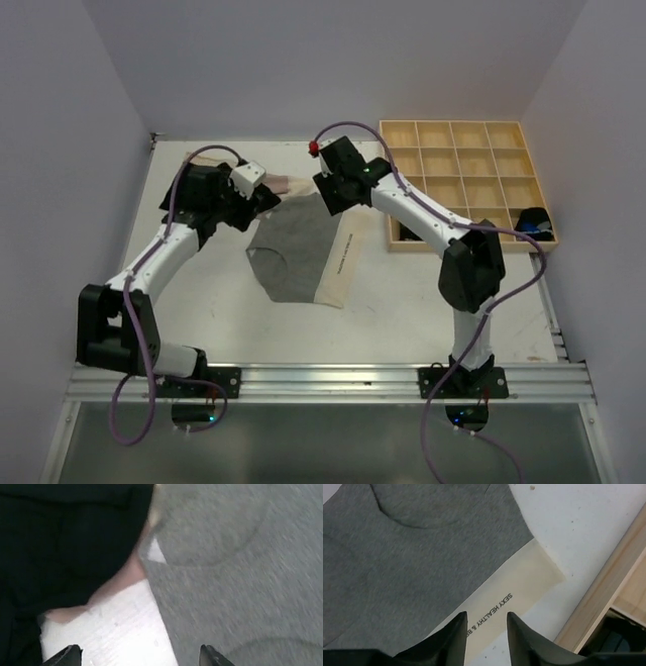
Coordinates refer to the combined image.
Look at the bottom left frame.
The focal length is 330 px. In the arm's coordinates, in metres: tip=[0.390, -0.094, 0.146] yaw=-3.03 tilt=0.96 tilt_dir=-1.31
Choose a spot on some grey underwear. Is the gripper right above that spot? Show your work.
Grey underwear: at (290, 542)
Where the gripper would land: (180, 639)
Error right in the picture: about 0.092 m
Error up in the picture: about 0.080 m
Picture right, in the arm's axes = (cos(yaw), sin(yaw)) = (cos(-3.03), sin(-3.03)) = (-0.994, -0.111)
Picture up, in the arm's axes = (-sin(yaw), cos(yaw)) = (0.111, -0.994)
Move = error right * picture right + error up * picture up = 0.092 * (-0.994, -0.111) + 0.080 * (0.111, -0.994) = (-0.083, -0.090) m
Goal = tip + move = (0.390, -0.094) + (-0.083, -0.090) = (0.307, -0.184) m
Length of the move = sqrt((-0.083)^2 + (-0.090)^2) = 0.122 m
Lined up (within 0.02 m)? 0.122 >= 0.02, so no
